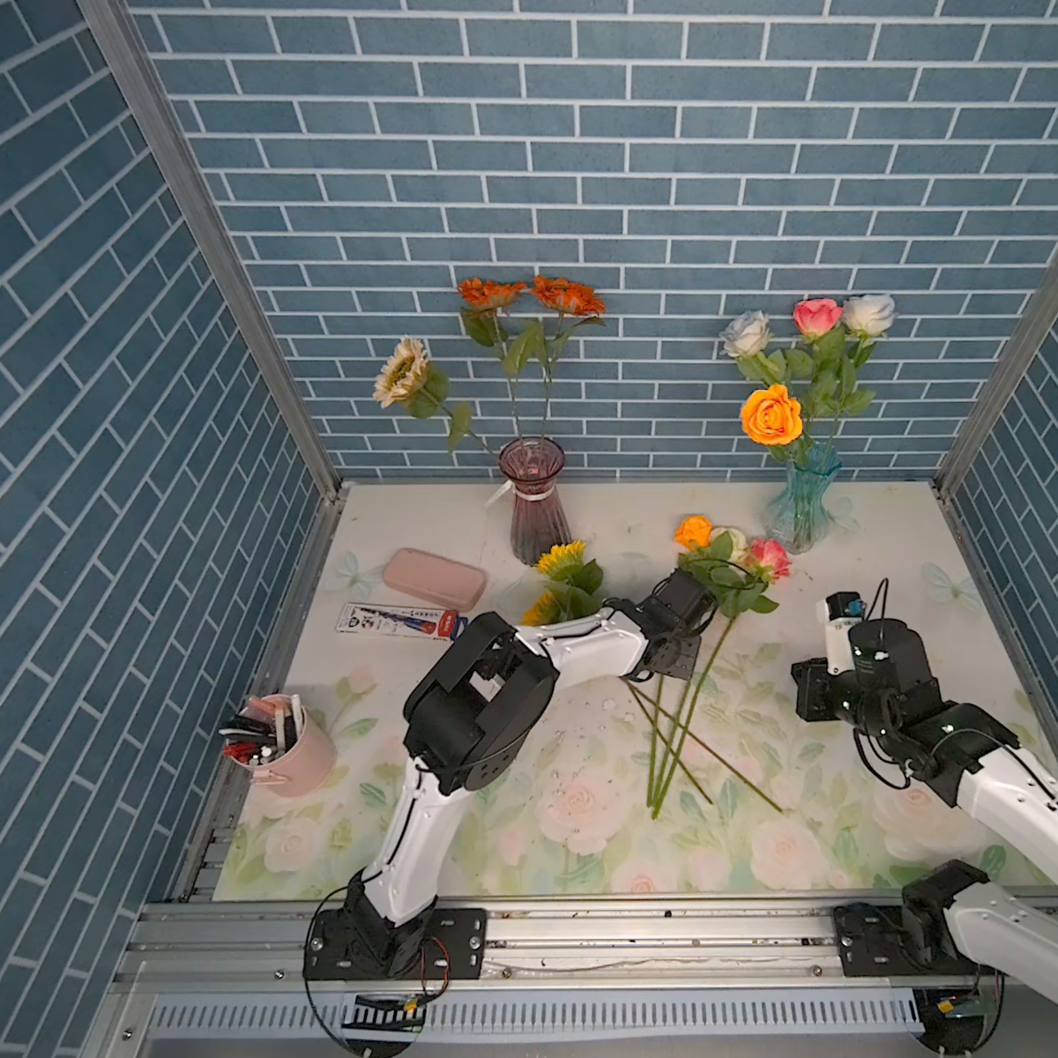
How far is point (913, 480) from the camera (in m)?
1.27
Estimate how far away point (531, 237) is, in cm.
91.0
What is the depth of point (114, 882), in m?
0.73
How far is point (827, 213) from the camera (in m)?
0.89
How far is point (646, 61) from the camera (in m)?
0.75
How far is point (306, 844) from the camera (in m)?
0.83
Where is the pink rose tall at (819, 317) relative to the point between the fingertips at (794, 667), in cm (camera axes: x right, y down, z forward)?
6.7, -49.1, 11.3
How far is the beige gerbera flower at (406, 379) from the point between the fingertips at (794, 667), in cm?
60.1
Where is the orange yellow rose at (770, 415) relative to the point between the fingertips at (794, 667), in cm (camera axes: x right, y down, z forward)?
-3.5, -32.4, -1.2
